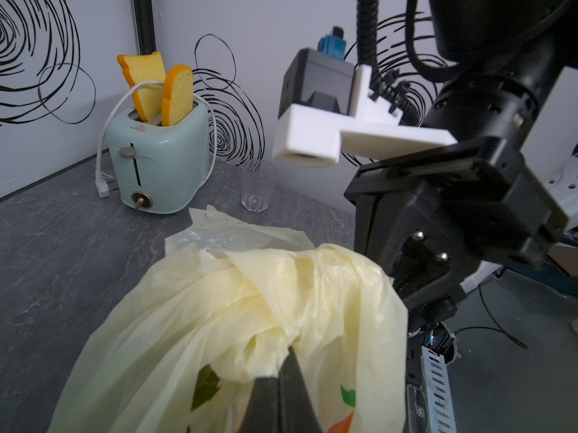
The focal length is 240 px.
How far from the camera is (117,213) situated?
18.62 inches

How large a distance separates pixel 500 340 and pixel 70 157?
1.003 meters

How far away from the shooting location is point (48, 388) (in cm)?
26.9

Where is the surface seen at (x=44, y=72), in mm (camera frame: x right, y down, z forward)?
(-491, -272, 464)

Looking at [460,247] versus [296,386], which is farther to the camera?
[460,247]

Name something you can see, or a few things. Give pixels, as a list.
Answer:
- clear glass [257, 188]

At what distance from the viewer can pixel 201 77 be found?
25.78 inches

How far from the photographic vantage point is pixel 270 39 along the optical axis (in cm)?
55.4

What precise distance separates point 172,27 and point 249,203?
0.474 meters

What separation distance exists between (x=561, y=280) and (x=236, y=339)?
0.853 meters

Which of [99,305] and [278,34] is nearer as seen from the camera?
[99,305]

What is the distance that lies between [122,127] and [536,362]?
842mm

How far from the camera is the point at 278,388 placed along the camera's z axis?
0.069 metres

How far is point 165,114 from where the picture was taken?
42.3 cm

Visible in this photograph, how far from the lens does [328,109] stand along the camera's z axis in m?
0.115

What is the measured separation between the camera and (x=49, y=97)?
19.10 inches

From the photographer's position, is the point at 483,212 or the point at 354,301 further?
the point at 483,212

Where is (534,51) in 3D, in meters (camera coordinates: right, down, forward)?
(0.129, -0.082, 0.135)
